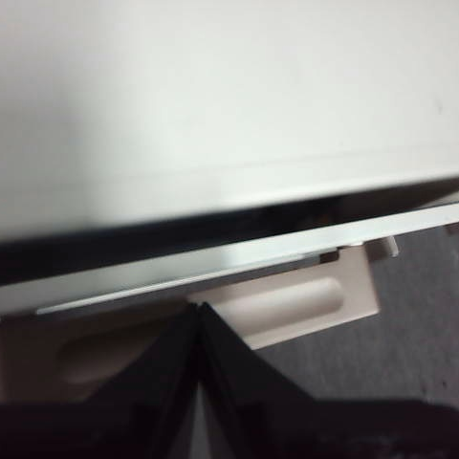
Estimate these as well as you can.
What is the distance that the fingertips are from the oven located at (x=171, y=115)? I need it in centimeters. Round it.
Approximately 6 centimeters.

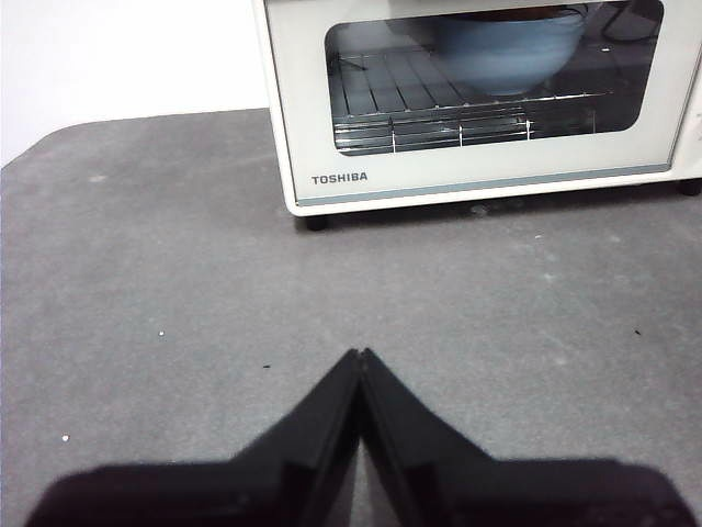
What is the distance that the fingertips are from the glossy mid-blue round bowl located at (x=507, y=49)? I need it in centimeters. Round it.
Approximately 29 centimeters.

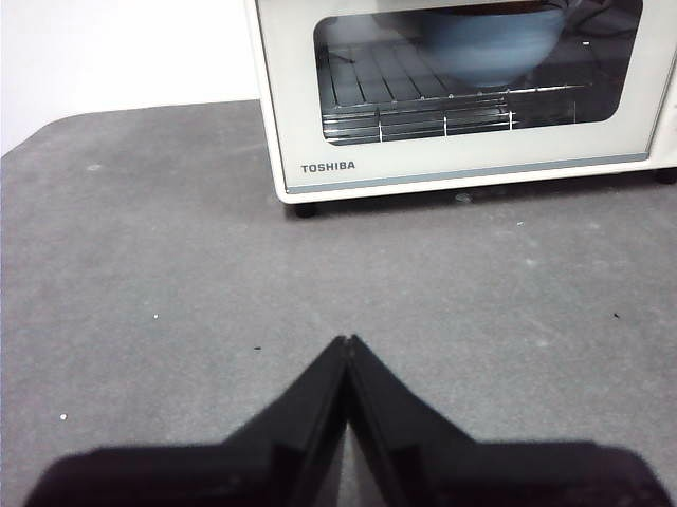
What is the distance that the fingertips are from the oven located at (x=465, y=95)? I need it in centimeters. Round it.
Approximately 28 centimeters.

